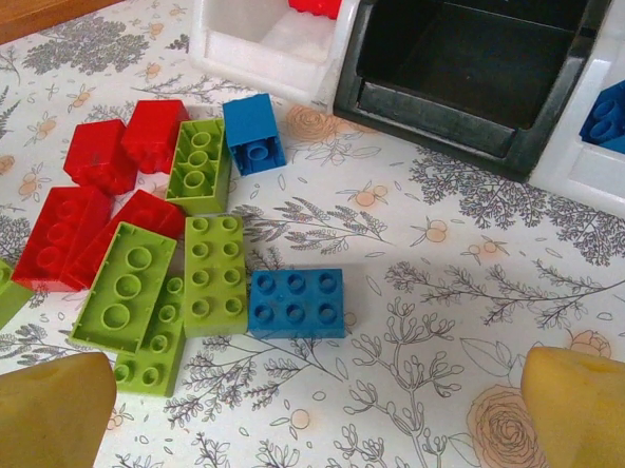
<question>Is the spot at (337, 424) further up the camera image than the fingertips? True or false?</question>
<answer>False</answer>
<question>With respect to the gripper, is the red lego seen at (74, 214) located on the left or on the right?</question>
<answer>Left</answer>
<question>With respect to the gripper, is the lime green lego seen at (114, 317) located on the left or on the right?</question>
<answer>Left</answer>
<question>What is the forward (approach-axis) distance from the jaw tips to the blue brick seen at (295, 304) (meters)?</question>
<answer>0.097 m</answer>
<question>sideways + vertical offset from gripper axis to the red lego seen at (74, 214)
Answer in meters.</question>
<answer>Left by 0.146 m, down by 0.034 m</answer>
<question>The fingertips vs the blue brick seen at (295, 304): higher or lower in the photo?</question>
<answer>Lower</answer>
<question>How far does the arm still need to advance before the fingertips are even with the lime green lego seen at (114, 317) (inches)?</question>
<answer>3.7 in</answer>
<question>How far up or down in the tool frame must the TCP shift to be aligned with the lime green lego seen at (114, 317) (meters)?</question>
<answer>Down by 0.061 m</answer>
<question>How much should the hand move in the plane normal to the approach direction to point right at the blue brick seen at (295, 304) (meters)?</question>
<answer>Left by 0.010 m, down by 0.055 m</answer>
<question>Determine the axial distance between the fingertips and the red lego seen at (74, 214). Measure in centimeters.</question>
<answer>15.8 cm</answer>
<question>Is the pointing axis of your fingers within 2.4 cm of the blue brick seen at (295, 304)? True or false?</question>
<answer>False</answer>
